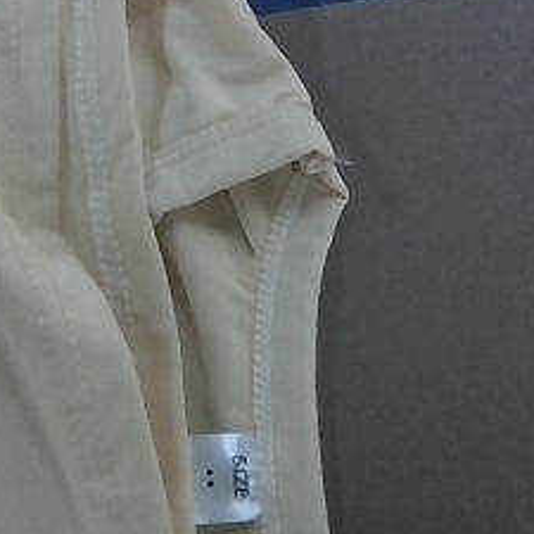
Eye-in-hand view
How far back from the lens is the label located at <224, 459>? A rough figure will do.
Roughly 26 centimeters from the viewpoint.

